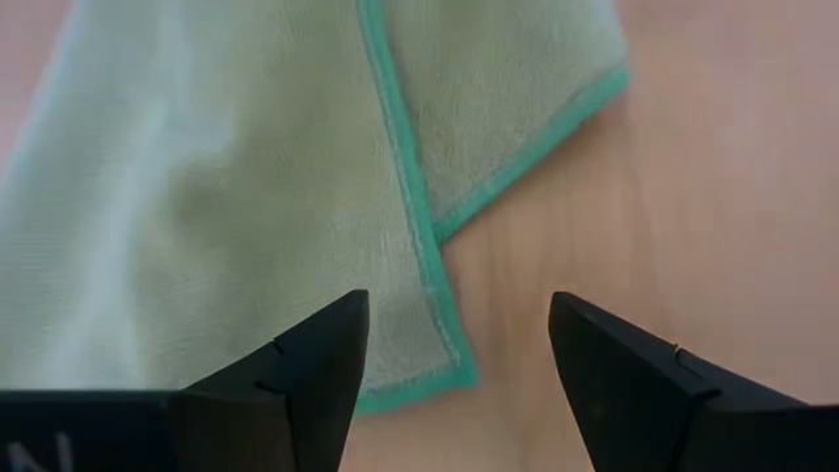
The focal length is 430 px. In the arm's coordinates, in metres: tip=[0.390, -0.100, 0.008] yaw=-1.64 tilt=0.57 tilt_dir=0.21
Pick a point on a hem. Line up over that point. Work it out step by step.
Hem: at (420, 236)
Going straight down, the gripper lands at: (467, 315)
Gap right in the image ~ -0.014 m
Gap up in the image ~ 0.023 m
Image right, in the arm's axes = (cos(yaw), sin(yaw)) = (cos(-1.64), sin(-1.64)) = (-0.069, -0.998)
Image up, in the arm's axes = (-sin(yaw), cos(yaw)) = (0.998, -0.069)
Move = gap right * image right + gap up * image up = -0.014 * (-0.069, -0.998) + 0.023 * (0.998, -0.069) = (0.024, 0.012) m
Target = tip + move = (0.390, -0.100) + (0.024, 0.012) = (0.414, -0.088) m
Distance to move = sqrt(0.024**2 + 0.012**2) = 0.027 m
Lined up already (within 0.02 m)? 0.027 >= 0.02, so no
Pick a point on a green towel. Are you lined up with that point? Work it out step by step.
Green towel: at (210, 224)
Going straight down, the gripper lands at: (467, 315)
Gap right in the image ~ -0.086 m
Gap up in the image ~ 0.030 m
Image right, in the arm's axes = (cos(yaw), sin(yaw)) = (cos(-1.64), sin(-1.64)) = (-0.069, -0.998)
Image up, in the arm's axes = (-sin(yaw), cos(yaw)) = (0.998, -0.069)
Move = gap right * image right + gap up * image up = -0.086 * (-0.069, -0.998) + 0.030 * (0.998, -0.069) = (0.036, 0.084) m
Target = tip + move = (0.390, -0.100) + (0.036, 0.084) = (0.426, -0.016) m
Distance to move = sqrt(0.036**2 + 0.084**2) = 0.091 m
Lined up (within 0.02 m)? 0.091 >= 0.02, so no
